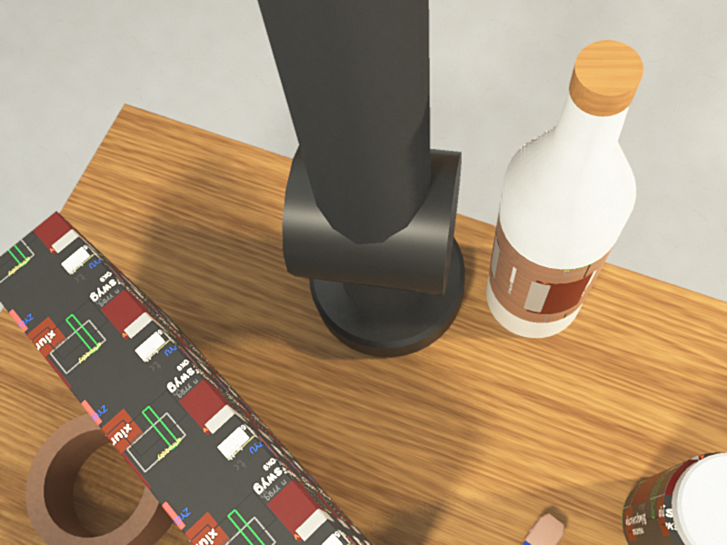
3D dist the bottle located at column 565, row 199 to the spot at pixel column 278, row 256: 0.30 m
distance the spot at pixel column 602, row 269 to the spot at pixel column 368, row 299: 0.20 m
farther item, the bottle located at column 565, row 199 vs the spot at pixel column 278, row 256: the spot at pixel column 278, row 256
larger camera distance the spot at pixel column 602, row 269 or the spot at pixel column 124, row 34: the spot at pixel column 124, row 34
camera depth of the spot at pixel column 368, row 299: 0.57 m
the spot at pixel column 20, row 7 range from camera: 1.93 m
